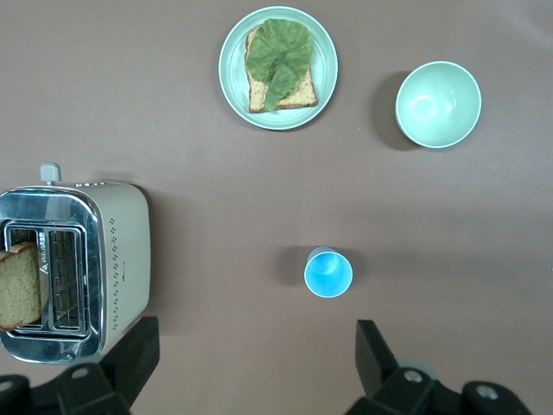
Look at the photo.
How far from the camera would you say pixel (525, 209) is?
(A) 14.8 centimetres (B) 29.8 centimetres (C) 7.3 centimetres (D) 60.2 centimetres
(D) 60.2 centimetres
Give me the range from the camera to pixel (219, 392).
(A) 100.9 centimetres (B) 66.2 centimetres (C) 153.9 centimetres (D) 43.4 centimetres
(B) 66.2 centimetres
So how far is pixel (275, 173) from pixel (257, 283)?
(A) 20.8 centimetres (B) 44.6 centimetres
(A) 20.8 centimetres
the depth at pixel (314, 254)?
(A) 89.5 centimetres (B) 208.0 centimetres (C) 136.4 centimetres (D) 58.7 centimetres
(D) 58.7 centimetres
